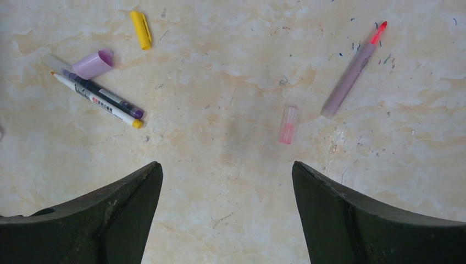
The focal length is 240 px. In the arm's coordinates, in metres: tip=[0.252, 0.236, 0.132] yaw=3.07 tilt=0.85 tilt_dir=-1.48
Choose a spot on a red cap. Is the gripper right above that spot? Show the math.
Red cap: at (288, 125)
Spot straight below the gripper: (247, 148)
Error right in the image ≈ 0.043 m
Error up in the image ≈ 0.026 m
Image right, in the arm's axes = (cos(yaw), sin(yaw)) = (cos(3.07), sin(3.07)) = (-0.997, 0.072)
Image up, in the arm's axes = (-sin(yaw), cos(yaw)) = (-0.072, -0.997)
Move = error right * image right + error up * image up = 0.043 * (-0.997, 0.072) + 0.026 * (-0.072, -0.997) = (-0.045, -0.023) m
Goal = tip + move = (0.252, 0.236) + (-0.045, -0.023) = (0.207, 0.213) m
Distance to move = sqrt((-0.045)^2 + (-0.023)^2) = 0.051 m
Lined up (within 0.02 m)? 0.051 >= 0.02, so no
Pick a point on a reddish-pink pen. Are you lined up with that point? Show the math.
Reddish-pink pen: at (354, 69)
Spot straight below the gripper: (247, 148)
Error right in the image ≈ 0.106 m
Error up in the image ≈ 0.082 m
Image right, in the arm's axes = (cos(yaw), sin(yaw)) = (cos(3.07), sin(3.07)) = (-0.997, 0.072)
Image up, in the arm's axes = (-sin(yaw), cos(yaw)) = (-0.072, -0.997)
Move = error right * image right + error up * image up = 0.106 * (-0.997, 0.072) + 0.082 * (-0.072, -0.997) = (-0.112, -0.074) m
Goal = tip + move = (0.252, 0.236) + (-0.112, -0.074) = (0.140, 0.162) m
Distance to move = sqrt((-0.112)^2 + (-0.074)^2) = 0.134 m
Lined up (within 0.02 m)? 0.134 >= 0.02, so no
